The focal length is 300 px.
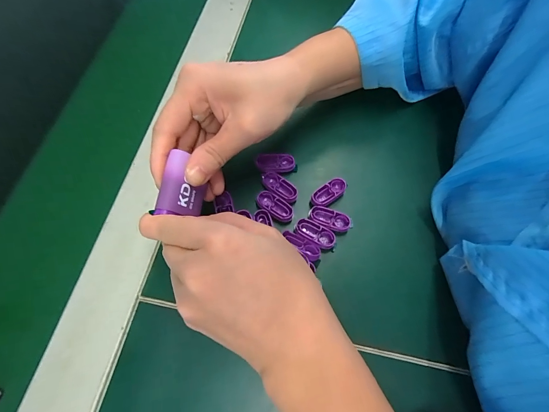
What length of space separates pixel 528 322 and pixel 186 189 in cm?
20.3

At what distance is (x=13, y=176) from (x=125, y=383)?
0.401 metres

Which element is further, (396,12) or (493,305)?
(396,12)

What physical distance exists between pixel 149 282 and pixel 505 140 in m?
0.261

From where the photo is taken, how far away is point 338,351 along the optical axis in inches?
6.00

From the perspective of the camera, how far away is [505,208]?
19.0cm

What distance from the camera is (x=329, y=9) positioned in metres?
0.385

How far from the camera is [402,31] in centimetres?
23.5

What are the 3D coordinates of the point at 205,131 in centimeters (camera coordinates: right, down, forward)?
(-5.3, -5.7, 23.0)

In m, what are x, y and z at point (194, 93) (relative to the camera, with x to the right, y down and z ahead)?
(-0.051, -0.071, 0.188)

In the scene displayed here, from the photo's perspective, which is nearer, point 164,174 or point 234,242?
point 234,242

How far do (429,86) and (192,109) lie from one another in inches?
8.86

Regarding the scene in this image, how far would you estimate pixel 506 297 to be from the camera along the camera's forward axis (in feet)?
0.513

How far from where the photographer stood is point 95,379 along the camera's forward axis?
8.08 inches

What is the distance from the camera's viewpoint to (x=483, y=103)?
8.88 inches

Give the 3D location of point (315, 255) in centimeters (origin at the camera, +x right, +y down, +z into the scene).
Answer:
(3.2, 3.9, 23.3)

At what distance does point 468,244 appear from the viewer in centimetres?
19.9

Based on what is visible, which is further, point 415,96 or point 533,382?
point 415,96

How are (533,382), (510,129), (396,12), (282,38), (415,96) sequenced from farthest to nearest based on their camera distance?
(282,38)
(415,96)
(396,12)
(510,129)
(533,382)

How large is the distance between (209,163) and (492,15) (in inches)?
8.84

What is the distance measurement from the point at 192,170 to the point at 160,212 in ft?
0.111

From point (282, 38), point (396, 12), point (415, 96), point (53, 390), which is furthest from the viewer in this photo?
point (282, 38)

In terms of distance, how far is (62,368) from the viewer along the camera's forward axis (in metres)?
0.209
